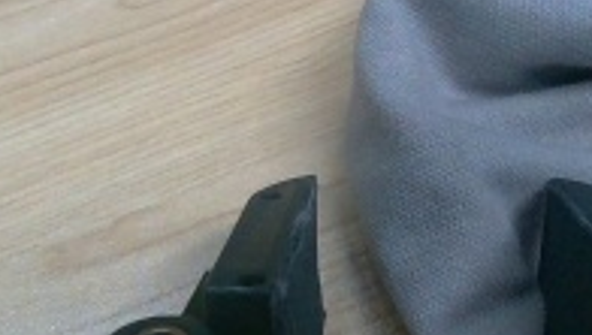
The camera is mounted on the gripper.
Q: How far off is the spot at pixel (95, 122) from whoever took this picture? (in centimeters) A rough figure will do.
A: around 13 centimeters
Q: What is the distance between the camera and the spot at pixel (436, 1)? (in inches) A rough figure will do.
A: around 4 inches
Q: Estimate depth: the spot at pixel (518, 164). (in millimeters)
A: around 99 millimeters
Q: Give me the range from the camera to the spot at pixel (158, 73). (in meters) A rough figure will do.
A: around 0.14 meters
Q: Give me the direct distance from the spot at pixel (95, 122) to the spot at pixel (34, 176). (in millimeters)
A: around 15 millimeters
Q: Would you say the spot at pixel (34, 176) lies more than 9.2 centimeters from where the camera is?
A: yes
